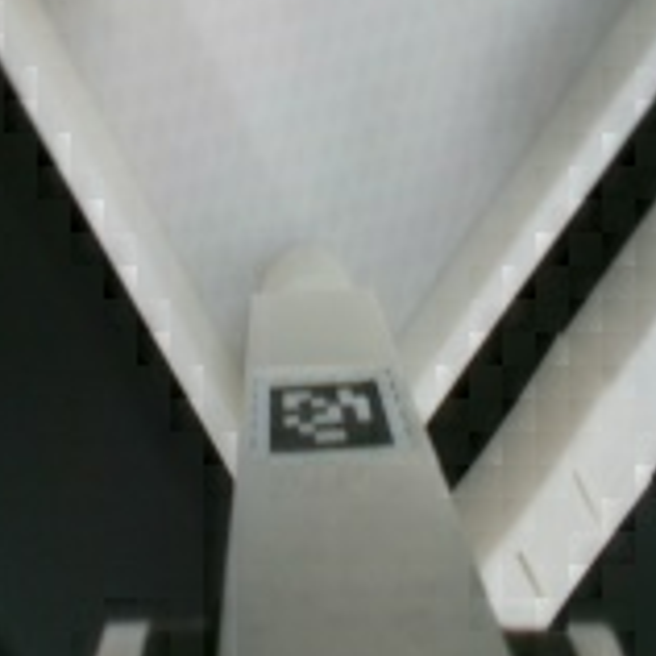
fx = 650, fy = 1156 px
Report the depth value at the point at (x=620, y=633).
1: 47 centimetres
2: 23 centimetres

2

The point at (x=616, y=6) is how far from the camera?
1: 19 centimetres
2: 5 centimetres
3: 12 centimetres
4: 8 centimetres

1

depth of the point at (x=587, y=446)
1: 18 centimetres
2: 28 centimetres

1

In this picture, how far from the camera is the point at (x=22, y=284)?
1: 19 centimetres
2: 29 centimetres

1

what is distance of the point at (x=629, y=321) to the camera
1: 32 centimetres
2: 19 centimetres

2

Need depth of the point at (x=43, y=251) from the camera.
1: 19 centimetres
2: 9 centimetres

1

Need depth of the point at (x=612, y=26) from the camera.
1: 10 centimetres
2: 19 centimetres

2

